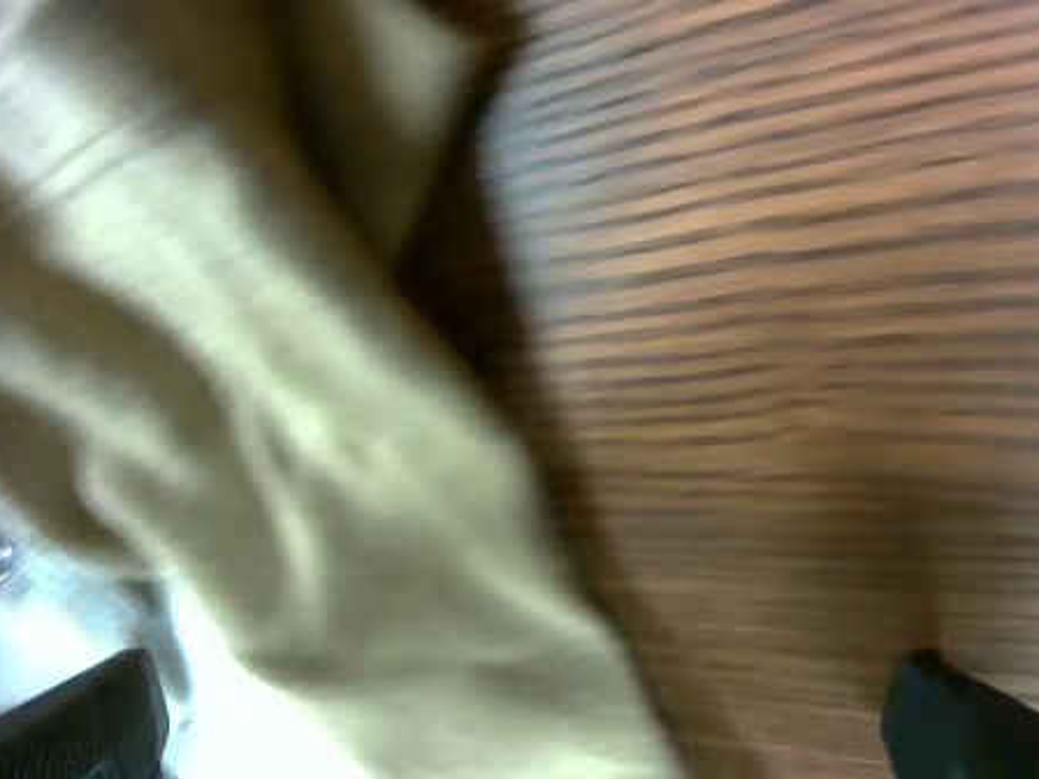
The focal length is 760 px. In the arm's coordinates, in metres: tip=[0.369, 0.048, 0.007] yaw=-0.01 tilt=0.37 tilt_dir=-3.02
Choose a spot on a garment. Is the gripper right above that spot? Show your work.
Garment: pixel (110, 314)
Where the gripper would land: (569, 634)
Offset right in the picture ≈ -0.060 m
Offset up in the picture ≈ 0.042 m
Picture right, in the arm's axes = (cos(yaw), sin(yaw)) = (cos(-0.01), sin(-0.01)) = (1.000, -0.010)
Picture up, in the arm's axes = (-sin(yaw), cos(yaw)) = (0.010, 1.000)
Move = offset right × picture right + offset up × picture up = -0.060 × (1.000, -0.010) + 0.042 × (0.010, 1.000) = (-0.060, 0.043) m
Target = tip + move = (0.369, 0.048) + (-0.060, 0.043) = (0.309, 0.091) m
Length of the move = √((-0.060)² + 0.043²) = 0.074 m
Lined up (within 0.02 m)? 0.074 ≥ 0.02, so no
